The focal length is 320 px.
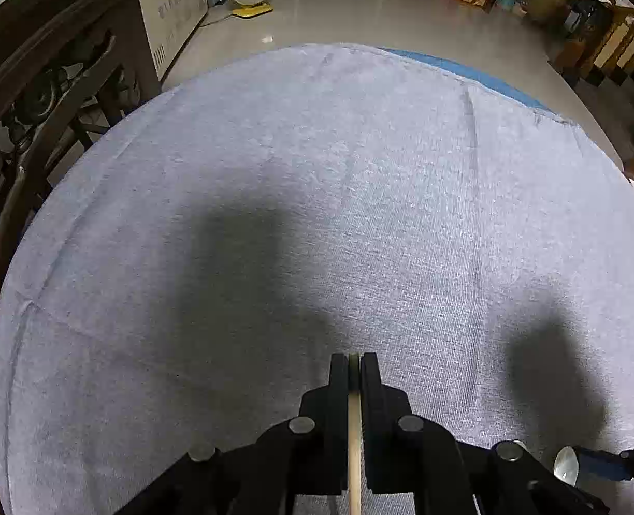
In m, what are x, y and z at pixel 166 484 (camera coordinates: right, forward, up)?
(-0.037, 0.054, -0.052)

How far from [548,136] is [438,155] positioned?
8.16 inches

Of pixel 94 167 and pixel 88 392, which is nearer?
pixel 88 392

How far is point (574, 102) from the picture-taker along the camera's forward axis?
5.403 feet

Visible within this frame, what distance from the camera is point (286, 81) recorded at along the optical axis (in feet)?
1.036

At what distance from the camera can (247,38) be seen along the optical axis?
5.009 feet

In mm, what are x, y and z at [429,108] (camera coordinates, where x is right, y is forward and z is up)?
(120, 311, 169)

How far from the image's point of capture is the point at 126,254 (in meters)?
0.218

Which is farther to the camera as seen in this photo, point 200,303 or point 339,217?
point 339,217

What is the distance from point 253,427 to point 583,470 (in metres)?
0.220

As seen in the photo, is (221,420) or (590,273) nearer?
(221,420)

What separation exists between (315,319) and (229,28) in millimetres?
2153

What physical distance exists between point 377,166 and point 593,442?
1.052ft

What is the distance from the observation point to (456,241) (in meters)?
0.236

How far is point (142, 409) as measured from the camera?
0.170 metres

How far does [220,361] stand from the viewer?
189 millimetres

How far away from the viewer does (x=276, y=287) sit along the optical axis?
0.699ft
